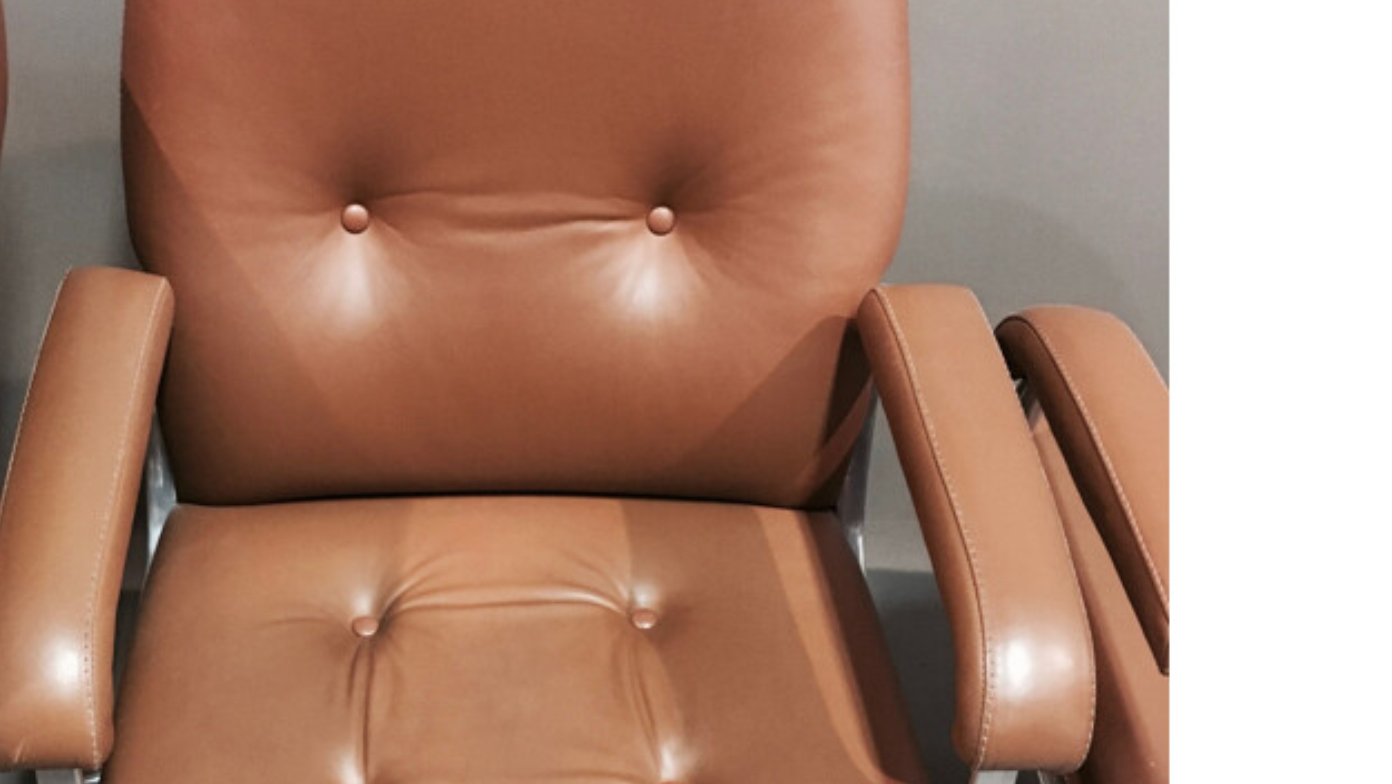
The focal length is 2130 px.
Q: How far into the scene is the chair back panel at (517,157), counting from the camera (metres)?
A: 1.41 meters.
